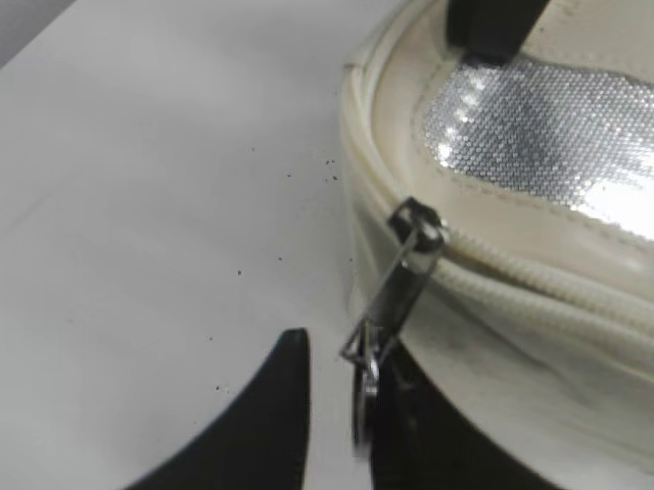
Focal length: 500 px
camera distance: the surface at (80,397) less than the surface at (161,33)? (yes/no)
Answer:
Yes.
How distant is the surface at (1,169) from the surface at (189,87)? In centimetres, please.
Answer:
8.5 cm.
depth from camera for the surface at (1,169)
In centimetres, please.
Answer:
21.2 cm.
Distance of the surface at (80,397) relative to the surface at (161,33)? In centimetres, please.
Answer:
16.6 cm.
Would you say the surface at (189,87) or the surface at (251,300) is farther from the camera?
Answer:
The surface at (189,87).
